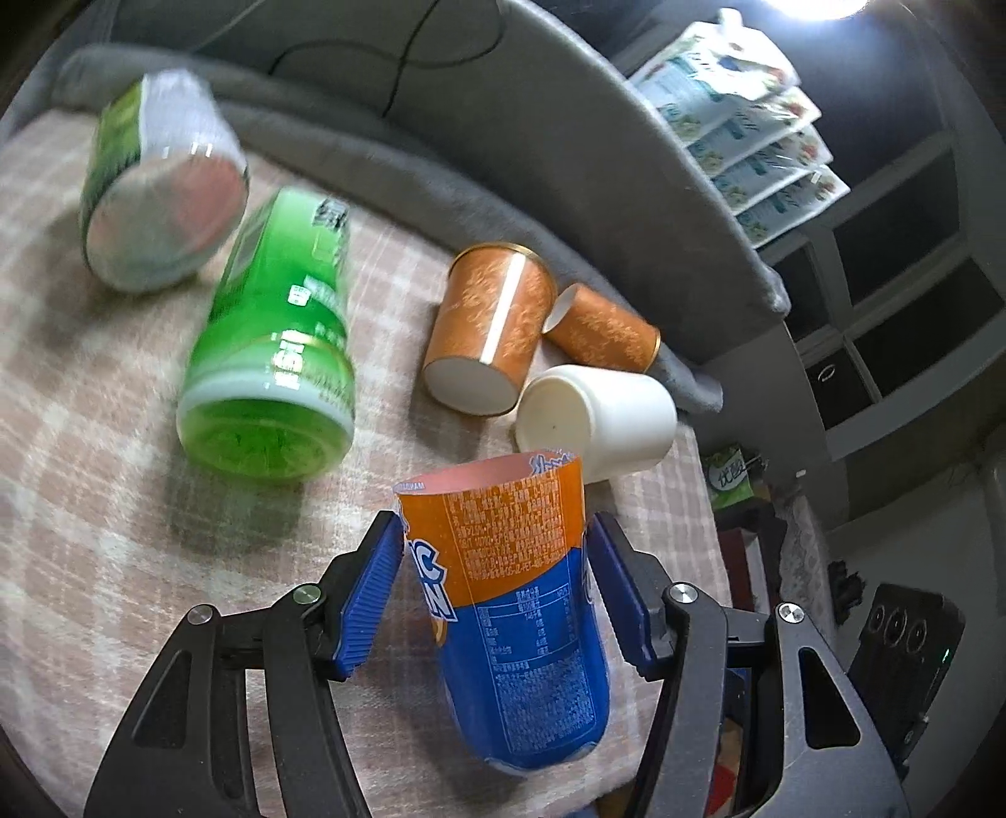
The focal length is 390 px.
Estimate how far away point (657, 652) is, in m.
0.063
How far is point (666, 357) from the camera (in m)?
0.389
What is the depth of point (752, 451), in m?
0.700
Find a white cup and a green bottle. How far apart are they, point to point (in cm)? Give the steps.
White cup: at (613, 418), depth: about 20.1 cm
Green bottle: at (270, 384), depth: about 9.4 cm
Difference in the image plane: about 12.6 cm
Depth difference = 20.1 - 9.4 = 10.7 cm
Distance = sqrt(difference in the image plane^2 + depth difference^2) = sqrt(12.6^2 + 10.7^2) = 16.5 cm
